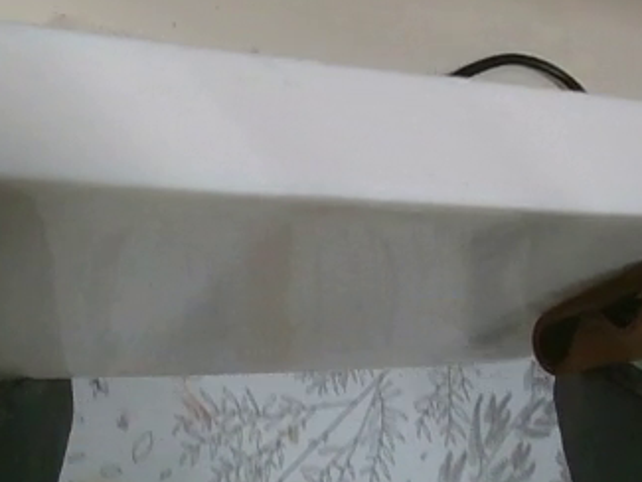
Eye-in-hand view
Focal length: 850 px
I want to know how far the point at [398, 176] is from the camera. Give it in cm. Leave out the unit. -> 8.2
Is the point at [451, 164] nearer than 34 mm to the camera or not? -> No
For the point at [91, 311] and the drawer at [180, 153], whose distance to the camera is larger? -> point at [91, 311]
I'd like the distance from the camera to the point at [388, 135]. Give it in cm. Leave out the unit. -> 8.3
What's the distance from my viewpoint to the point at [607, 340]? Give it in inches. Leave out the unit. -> 4.3
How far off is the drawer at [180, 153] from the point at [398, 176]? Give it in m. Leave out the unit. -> 0.021
